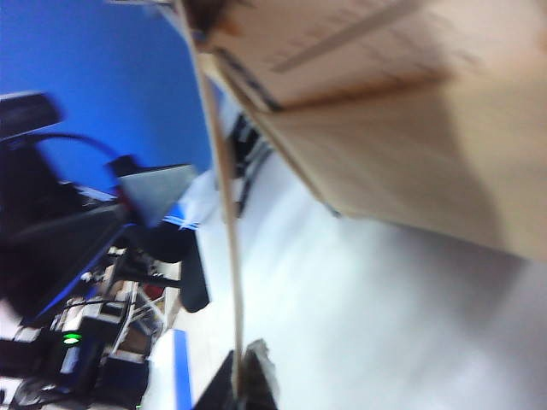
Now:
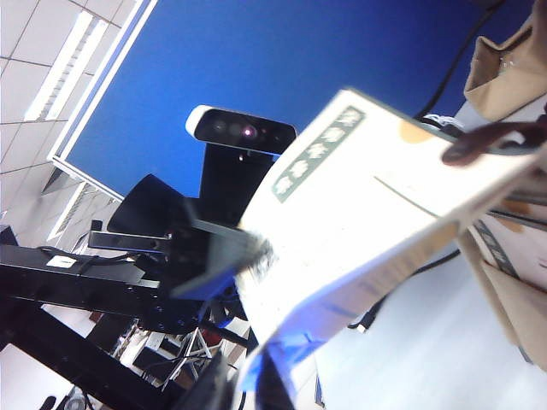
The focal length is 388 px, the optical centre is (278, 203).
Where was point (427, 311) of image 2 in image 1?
[281, 180]
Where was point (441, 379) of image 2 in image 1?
[291, 237]
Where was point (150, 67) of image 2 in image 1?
out of view
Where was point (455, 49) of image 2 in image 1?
out of view
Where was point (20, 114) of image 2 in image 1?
out of view
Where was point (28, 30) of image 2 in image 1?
out of view
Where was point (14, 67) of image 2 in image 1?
out of view
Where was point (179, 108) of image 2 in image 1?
out of view
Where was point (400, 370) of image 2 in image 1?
[262, 243]
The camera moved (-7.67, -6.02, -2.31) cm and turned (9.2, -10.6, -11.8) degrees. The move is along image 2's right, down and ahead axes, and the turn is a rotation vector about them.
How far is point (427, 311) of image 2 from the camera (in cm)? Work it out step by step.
Same point in image 1: (281, 180)
Lens distortion: small
Corrected for the turn = (281, 180) rotated by (-9.2, 10.6, 11.8) degrees = (352, 251)
Disparity in x = 352 - 427 = -75 px
Pixels from centre = 352 - 278 = 74 px
Depth = (focal length * move right - pixels from centre * move ahead) / disparity = (388 * (-7.67) - 74 * (-2.31)) / (-75) = (-2975.96 - (-170.94)) / (-75) = -2805.02 / (-75) = 37.4 cm
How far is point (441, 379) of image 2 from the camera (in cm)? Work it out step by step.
Same point in image 1: (291, 237)
Lens distortion: small
Corrected for the turn = (291, 237) rotated by (-9.2, 10.6, 11.8) degrees = (351, 312)
Disparity in x = 351 - 441 = -90 px
Pixels from centre = 351 - 278 = 73 px
Depth = (focal length * move right - pixels from centre * move ahead) / disparity = (388 * (-7.67) - 73 * (-2.31)) / (-90) = (-2975.96 - (-168.63)) / (-90) = -2807.33 / (-90) = 31.2 cm
